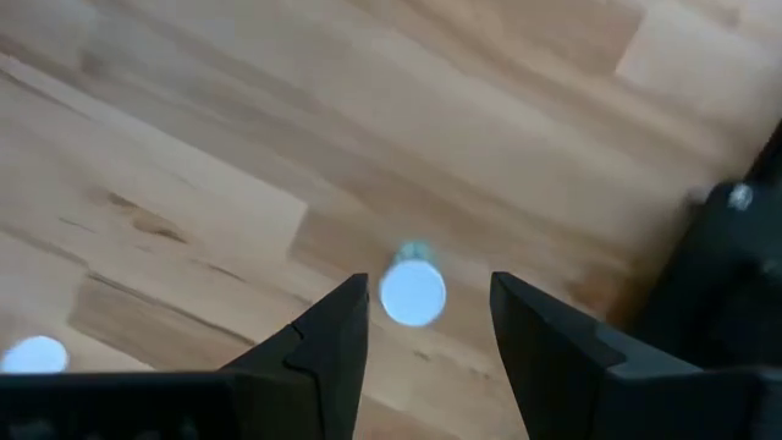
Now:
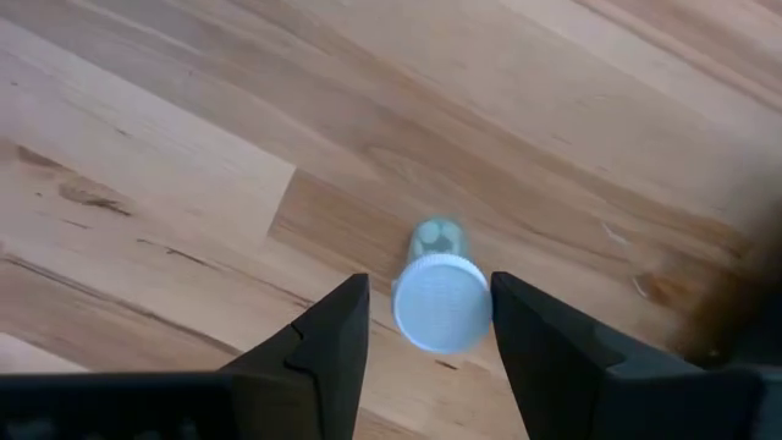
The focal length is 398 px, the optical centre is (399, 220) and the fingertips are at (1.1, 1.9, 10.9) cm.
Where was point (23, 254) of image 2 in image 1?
[102, 272]
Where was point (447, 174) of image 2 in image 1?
[419, 209]
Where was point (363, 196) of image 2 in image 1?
[357, 225]
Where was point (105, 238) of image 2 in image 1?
[166, 260]
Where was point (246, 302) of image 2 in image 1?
[270, 308]
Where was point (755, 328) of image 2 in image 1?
[650, 320]
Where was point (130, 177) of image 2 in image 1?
[187, 214]
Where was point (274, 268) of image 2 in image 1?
[292, 281]
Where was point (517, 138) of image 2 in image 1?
[469, 184]
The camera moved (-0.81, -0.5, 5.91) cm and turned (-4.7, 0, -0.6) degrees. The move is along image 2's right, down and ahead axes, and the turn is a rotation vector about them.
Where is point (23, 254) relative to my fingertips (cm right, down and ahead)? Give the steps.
Match in image 1: (102, 272)
Lens distortion: small
With the camera's turn undone = (102, 272) rotated by (4.7, 0, 0.6) degrees = (104, 236)
Shift in x = 104 − 23 = 81 px
Pixels from centre = 104 − 399 = -295 px
Depth = (focal length × move right − pixels from centre × move ahead) ÷ shift = (398 × (-0.81) − (-295) × 5.91) ÷ 81 = (-322.38 − (-1743.45)) ÷ 81 = 1421.07 ÷ 81 = 17.5 cm
Right of the camera ≈ -16.8 cm
Down from the camera ≈ 1.5 cm
Offset = (right, down, depth) − fingertips = (-16.8, 1.5, 17.5) − (1.1, 1.9, 10.9) = (-17.9, -0.4, 6.6) cm
Would closing now pinch that exact spot? no
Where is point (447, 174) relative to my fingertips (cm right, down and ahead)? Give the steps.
Match in image 1: (419, 209)
Lens distortion: small
With the camera's turn undone = (419, 209) rotated by (4.7, 0, 0.6) degrees = (419, 176)
Shift in x = 419 − 447 = -28 px
Pixels from centre = 419 − 399 = 20 px
Depth = (focal length × move right − pixels from centre × move ahead) ÷ shift = (398 × (-0.81) − 20 × 5.91) ÷ (-28) = (-322.38 − 118.2) ÷ (-28) = -440.58 ÷ (-28) = 15.7 cm
Right of the camera = (x − centre x) × depth ÷ focal length = (447 − 399) × 15.7 ÷ 398 = 1.9 cm
Down from the camera = (y − centre y) × depth ÷ focal length = (174 − 220) × 15.7 ÷ 398 = -1.8 cm
Offset = (right, down, depth) − fingertips = (1.9, -1.8, 15.7) − (1.1, 1.9, 10.9) = (0.8, -3.7, 4.8) cm
Would closing now pinch that exact spot? no
